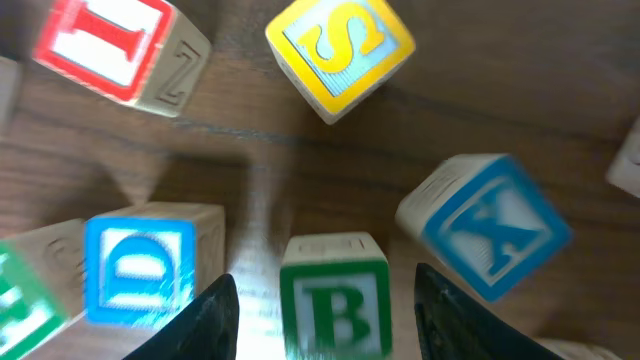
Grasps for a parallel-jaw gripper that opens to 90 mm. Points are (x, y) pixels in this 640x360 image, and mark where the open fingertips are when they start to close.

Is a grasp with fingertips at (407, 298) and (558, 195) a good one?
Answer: Yes

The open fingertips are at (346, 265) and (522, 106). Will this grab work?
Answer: No

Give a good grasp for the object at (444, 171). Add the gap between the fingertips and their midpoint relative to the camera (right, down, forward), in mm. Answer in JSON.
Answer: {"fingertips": [[388, 122], [506, 318]], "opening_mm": 80, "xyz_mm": [45, 15, 110]}

